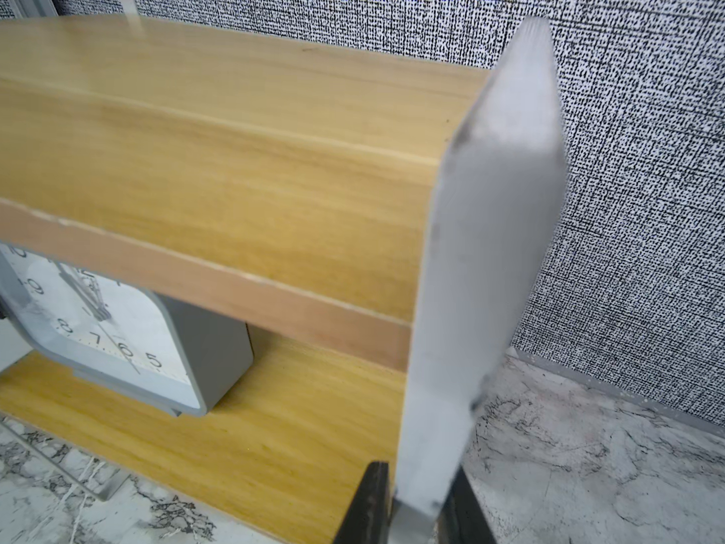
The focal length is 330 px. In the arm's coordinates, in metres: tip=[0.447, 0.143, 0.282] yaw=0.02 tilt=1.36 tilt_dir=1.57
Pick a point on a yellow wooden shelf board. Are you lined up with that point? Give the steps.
Yellow wooden shelf board: pixel (210, 163)
Going straight down, the gripper lands at: (415, 481)
Gap right in the image ≈ -0.066 m
Gap up in the image ≈ 0.055 m
Image right, in the arm's axes = (cos(yaw), sin(yaw)) = (cos(0.02), sin(0.02)) = (1.000, 0.020)
Image up, in the arm's axes = (-sin(yaw), cos(yaw)) = (-0.020, 1.000)
Move = gap right × image right + gap up × image up = -0.066 × (1.000, 0.020) + 0.055 × (-0.020, 1.000) = (-0.067, 0.054) m
Goal = tip + move = (0.447, 0.143) + (-0.067, 0.054) = (0.380, 0.197) m
Distance to move = √((-0.067)² + 0.054²) = 0.086 m
Lined up (within 0.02 m)? 0.086 ≥ 0.02, so no
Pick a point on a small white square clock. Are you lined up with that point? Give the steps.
Small white square clock: pixel (137, 341)
Going straight down, the gripper lands at: (415, 481)
Gap right in the image ≈ -0.160 m
Gap up in the image ≈ 0.093 m
Image right, in the arm's axes = (cos(yaw), sin(yaw)) = (cos(0.02), sin(0.02)) = (1.000, 0.020)
Image up, in the arm's axes = (-sin(yaw), cos(yaw)) = (-0.020, 1.000)
Move = gap right × image right + gap up × image up = -0.160 × (1.000, 0.020) + 0.093 × (-0.020, 1.000) = (-0.162, 0.090) m
Goal = tip + move = (0.447, 0.143) + (-0.162, 0.090) = (0.285, 0.233) m
Distance to move = √((-0.162)² + 0.090²) = 0.185 m
Lined up (within 0.02 m)? 0.185 ≥ 0.02, so no
